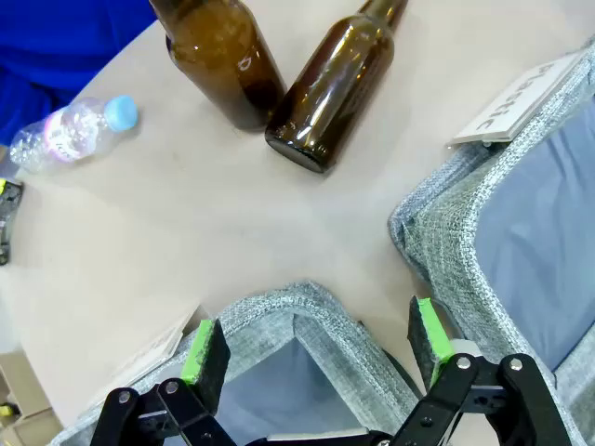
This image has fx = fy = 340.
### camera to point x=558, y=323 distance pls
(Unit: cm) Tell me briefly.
Somewhere near 20.4 cm.

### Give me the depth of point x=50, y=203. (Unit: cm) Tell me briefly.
Maybe 30.2 cm.

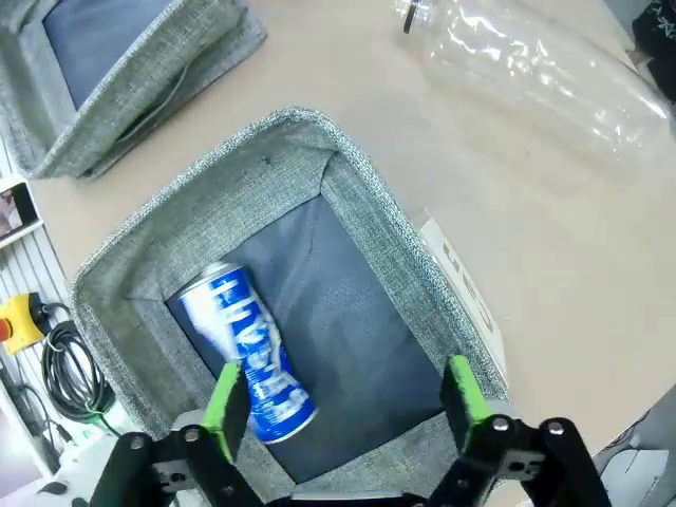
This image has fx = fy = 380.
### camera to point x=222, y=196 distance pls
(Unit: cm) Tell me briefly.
Somewhere near 27.8 cm.

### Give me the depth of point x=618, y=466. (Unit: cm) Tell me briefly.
Maybe 108.0 cm.

